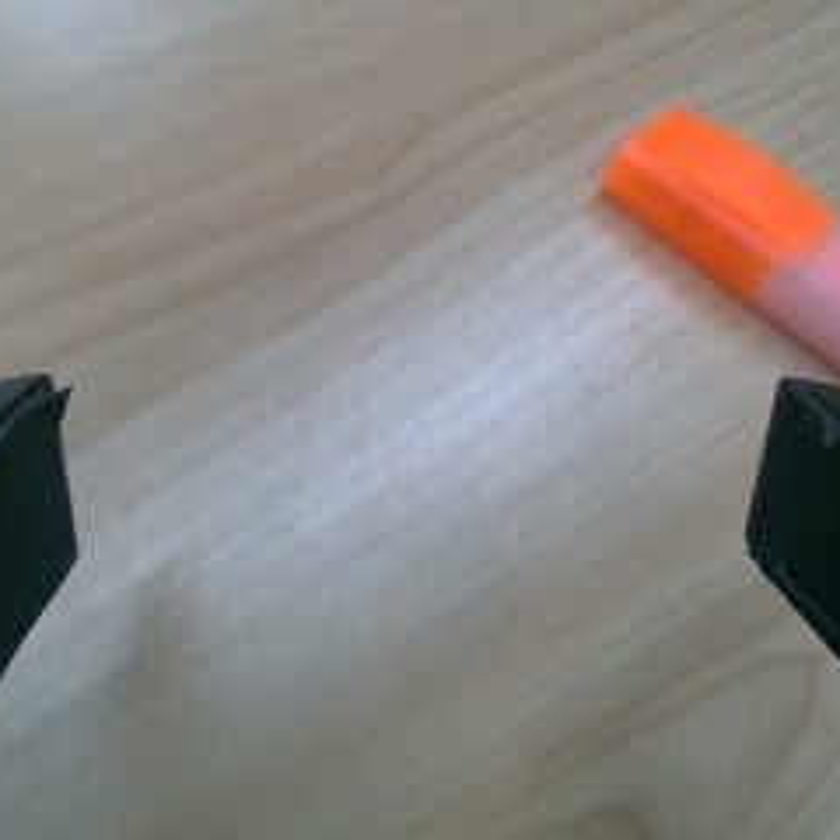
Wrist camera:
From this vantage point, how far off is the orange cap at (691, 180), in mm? About 149 millimeters.
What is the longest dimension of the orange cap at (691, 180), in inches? About 1.5 inches.
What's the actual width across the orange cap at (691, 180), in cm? About 2.4 centimeters.
